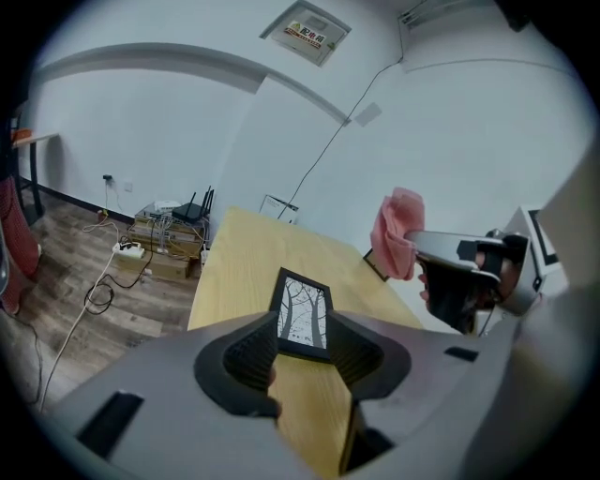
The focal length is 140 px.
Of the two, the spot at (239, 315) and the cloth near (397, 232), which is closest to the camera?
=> cloth near (397, 232)
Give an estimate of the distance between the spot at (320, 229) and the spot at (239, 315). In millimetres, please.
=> 894
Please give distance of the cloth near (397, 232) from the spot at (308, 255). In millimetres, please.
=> 277
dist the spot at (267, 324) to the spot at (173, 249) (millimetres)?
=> 1056
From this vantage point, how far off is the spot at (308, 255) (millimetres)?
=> 397
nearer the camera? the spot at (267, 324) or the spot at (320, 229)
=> spot at (267, 324)
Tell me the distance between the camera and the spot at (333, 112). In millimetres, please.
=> 783
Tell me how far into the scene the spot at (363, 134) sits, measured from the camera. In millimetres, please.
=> 831
